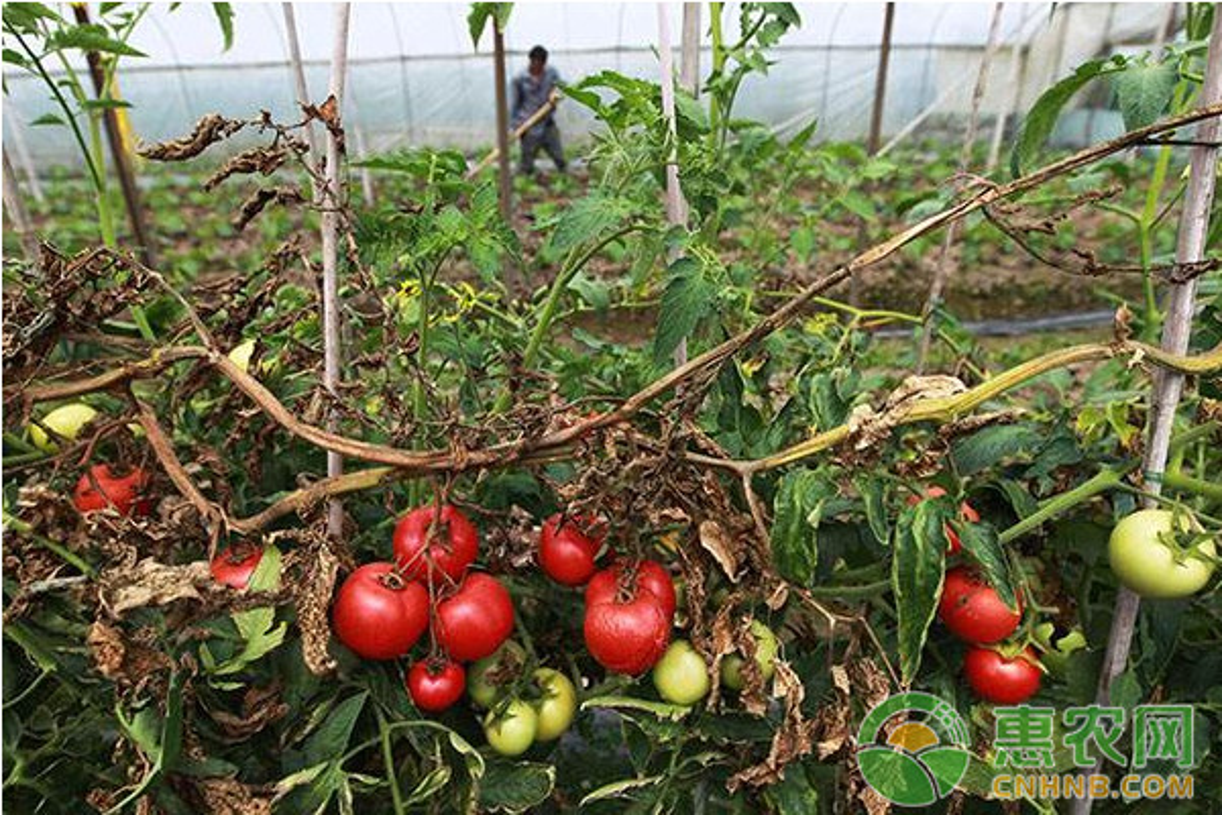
<question>real length of the green leaf located at column 917, row 579? I need it in cm. Return JSON.</question>
<answer>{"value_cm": 11.3}</answer>
<question>Judging by the image, how wide do you think the green tomato located at column 1159, row 557 is? I need it in cm. Return JSON.</question>
<answer>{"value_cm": 7.0}</answer>
<question>What width must the gripper clear to close on the red tomato located at column 379, row 612? I need it in cm. Return JSON.</question>
<answer>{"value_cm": 6.3}</answer>
